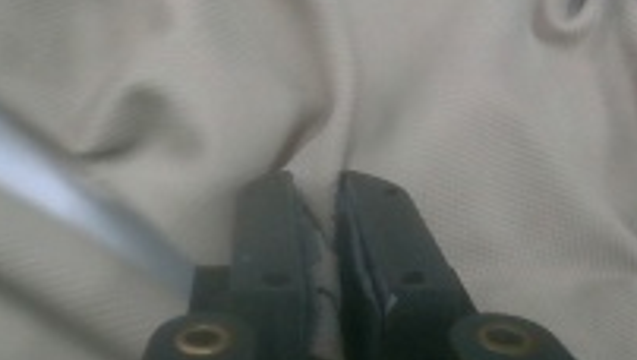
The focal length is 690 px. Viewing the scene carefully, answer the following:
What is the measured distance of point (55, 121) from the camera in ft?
0.351

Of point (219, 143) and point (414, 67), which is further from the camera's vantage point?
point (414, 67)

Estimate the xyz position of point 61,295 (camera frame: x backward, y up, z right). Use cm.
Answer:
(-9.2, -1.6, -3.6)

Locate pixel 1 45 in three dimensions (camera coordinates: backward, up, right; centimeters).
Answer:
(-11.2, 2.3, -5.4)

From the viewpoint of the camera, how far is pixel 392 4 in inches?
6.01

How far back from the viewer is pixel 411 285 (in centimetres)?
7.6

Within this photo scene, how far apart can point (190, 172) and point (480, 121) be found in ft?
0.186

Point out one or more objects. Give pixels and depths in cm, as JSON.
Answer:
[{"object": "trousers", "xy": [402, 14], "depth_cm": 15.2}]

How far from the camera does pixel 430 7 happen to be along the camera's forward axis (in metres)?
0.155

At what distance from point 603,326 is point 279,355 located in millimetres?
65

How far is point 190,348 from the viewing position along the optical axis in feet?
0.213

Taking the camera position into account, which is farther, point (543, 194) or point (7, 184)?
point (543, 194)

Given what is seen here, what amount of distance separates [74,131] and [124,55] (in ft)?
0.066

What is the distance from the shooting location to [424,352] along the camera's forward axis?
0.244 feet

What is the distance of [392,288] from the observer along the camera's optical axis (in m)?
0.074

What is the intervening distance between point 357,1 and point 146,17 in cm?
4.7

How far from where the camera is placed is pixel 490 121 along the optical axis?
0.131 metres
